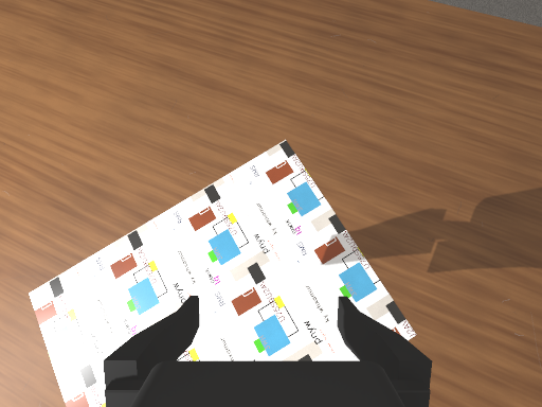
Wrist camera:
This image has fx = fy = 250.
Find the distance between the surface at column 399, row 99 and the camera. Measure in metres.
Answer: ~0.255m
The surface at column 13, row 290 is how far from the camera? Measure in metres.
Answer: ~0.252m
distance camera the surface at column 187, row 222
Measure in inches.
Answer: ~9.8in
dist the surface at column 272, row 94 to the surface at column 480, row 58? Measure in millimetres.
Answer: ~212mm
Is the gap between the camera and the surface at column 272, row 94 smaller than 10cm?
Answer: no
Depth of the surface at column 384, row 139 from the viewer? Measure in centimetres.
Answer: ~24.8cm
